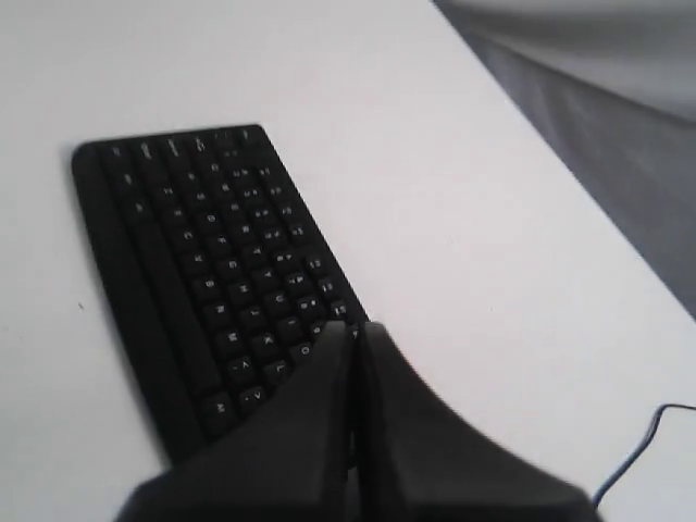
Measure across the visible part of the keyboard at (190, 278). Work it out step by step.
True size: about 14.8 cm
Opposite edges: (112, 310), (318, 228)
Size in pixels = sqrt((318 - 112)^2 + (310 - 228)^2) = 222 px
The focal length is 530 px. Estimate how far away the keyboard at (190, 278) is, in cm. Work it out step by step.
Depth = focal length * true size / size in pixels = 530 * 14.8 / 222 = 35.3 cm
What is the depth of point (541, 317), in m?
0.46
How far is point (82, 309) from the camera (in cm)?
32.0
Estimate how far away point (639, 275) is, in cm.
54.1
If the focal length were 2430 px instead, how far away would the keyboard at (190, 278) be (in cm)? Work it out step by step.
Depth = focal length * true size / size in pixels = 2430 * 14.8 / 222 = 162.0 cm
